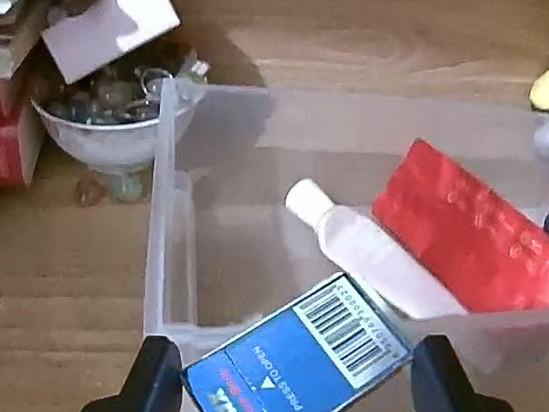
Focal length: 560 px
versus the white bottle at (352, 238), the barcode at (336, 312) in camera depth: closer
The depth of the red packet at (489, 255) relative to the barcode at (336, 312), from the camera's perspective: farther.
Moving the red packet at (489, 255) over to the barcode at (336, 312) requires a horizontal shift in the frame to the left.
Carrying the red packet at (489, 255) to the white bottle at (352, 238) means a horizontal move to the left in the frame.
